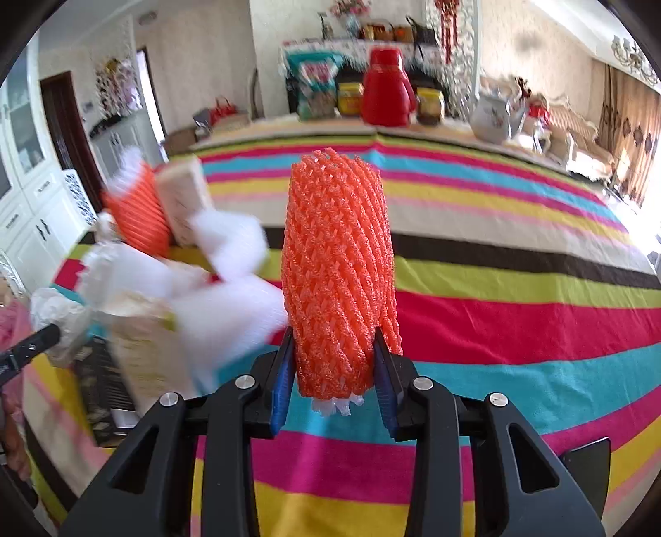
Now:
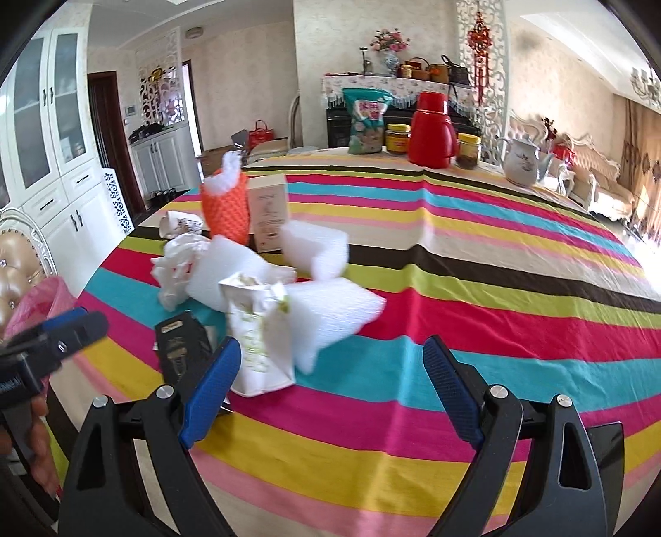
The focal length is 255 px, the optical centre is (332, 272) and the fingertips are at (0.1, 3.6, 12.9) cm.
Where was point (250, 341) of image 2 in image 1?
[138, 368]
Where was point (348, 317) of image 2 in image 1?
[250, 328]
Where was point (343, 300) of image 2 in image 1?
[237, 309]
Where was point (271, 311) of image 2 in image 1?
[156, 333]
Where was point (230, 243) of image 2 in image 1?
[130, 252]
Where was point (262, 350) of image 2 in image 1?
[156, 375]
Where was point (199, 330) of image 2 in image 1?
[105, 355]
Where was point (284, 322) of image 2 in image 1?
[175, 342]
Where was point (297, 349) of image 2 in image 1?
[196, 369]
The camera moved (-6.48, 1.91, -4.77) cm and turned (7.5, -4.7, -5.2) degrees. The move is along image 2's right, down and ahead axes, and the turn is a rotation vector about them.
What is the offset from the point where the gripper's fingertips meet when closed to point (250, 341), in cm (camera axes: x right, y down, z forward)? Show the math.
Match in image 1: (138, 368)
Lens distortion: too large to triangulate
Depth by eye ~ 17.2 cm
Right of the camera ~ -5.9 cm
Down from the camera ~ 5.0 cm
From the fingertips = (right, down, depth) - fingertips = (-5.9, 5.0, 17.2) - (0.1, 3.6, 12.9) = (-6.0, 1.4, 4.3) cm
Would closing now pinch that exact spot? no
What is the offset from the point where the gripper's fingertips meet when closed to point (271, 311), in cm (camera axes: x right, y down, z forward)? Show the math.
Match in image 1: (156, 333)
Lens distortion: too large to triangulate
Depth by eye ~ 18.6 cm
Right of the camera ~ -4.6 cm
Down from the camera ~ 2.9 cm
From the fingertips = (right, down, depth) - fingertips = (-4.6, 2.9, 18.6) - (0.1, 3.6, 12.9) = (-4.7, -0.7, 5.7) cm
Would closing now pinch that exact spot? no
